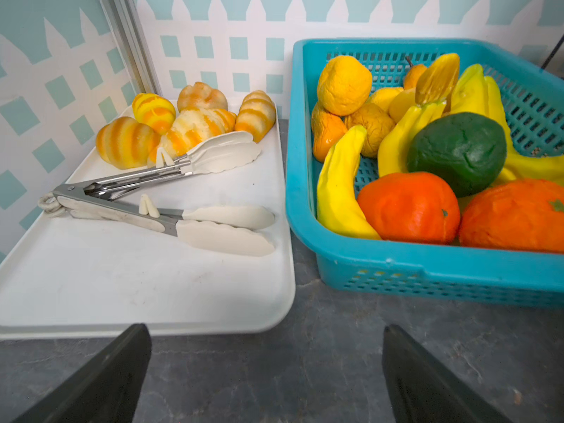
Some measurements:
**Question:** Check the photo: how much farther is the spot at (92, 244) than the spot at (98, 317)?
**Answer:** Approximately 4.2 cm.

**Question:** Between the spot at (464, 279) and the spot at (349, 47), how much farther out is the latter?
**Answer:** Approximately 23.5 cm.

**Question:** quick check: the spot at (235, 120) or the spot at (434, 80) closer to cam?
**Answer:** The spot at (434, 80).

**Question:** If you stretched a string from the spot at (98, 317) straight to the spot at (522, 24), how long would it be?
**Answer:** Approximately 58.9 cm.

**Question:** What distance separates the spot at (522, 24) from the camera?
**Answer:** Approximately 33.6 cm.

